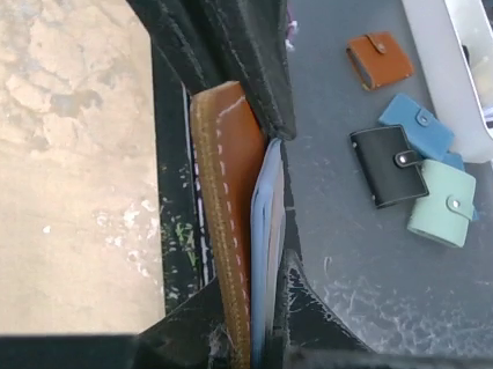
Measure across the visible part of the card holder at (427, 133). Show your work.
Real size ≈ 10.4 cm
Opposite edges: (389, 105), (447, 149)
Size in pixels = √((447 - 389)² + (149 - 105)²) = 73 px
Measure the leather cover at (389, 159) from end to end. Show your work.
Real size ≈ 10.3 cm
Opposite edges: (377, 127), (405, 199)
Size in pixels = √((405 - 377)² + (199 - 127)²) = 77 px
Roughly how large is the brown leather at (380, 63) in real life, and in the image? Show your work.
Real size ≈ 8.1 cm
Opposite edges: (369, 33), (389, 84)
Size in pixels = √((389 - 369)² + (84 - 33)²) = 55 px
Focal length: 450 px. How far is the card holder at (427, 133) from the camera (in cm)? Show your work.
Distance = focal length × real size / size in pixels = 450 × 10.4 / 73 = 64.1 cm
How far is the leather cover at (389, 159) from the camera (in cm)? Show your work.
Distance = focal length × real size / size in pixels = 450 × 10.3 / 77 = 60.2 cm
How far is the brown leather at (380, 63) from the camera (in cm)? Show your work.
Distance = focal length × real size / size in pixels = 450 × 8.1 / 55 = 66.3 cm
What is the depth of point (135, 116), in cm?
46.0
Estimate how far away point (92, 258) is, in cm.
39.1
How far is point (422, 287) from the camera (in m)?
0.57
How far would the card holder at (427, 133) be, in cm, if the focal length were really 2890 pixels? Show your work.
Distance = focal length × real size / size in pixels = 2890 × 10.4 / 73 = 411.7 cm
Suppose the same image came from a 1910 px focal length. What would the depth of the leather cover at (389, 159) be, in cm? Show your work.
Distance = focal length × real size / size in pixels = 1910 × 10.3 / 77 = 255.5 cm
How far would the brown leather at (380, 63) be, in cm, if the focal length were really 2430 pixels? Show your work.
Distance = focal length × real size / size in pixels = 2430 × 8.1 / 55 = 357.9 cm
